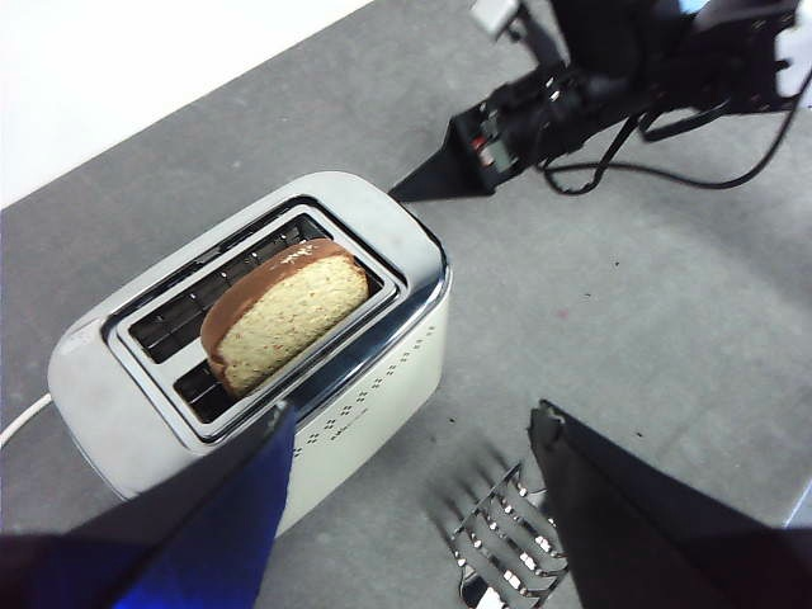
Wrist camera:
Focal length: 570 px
Determine whether the gripper is lined up with the bread @ (300,292) to a tolerance of 0.05 m. Answer in JSON. Answer: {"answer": false}
To get my fingers lined up with the toaster @ (142,405), which way and how far do I move sideways? (in metres) Answer in JSON. Use signs: + is right. Answer: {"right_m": -0.159}
Need depth of the bread @ (300,292) from the camera. (in metres) Answer in JSON. Answer: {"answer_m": 0.338}
Quick check: fingertips to the toaster @ (142,405), along the approach axis, how far? (in metres) Answer in JSON. Answer: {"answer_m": 0.181}
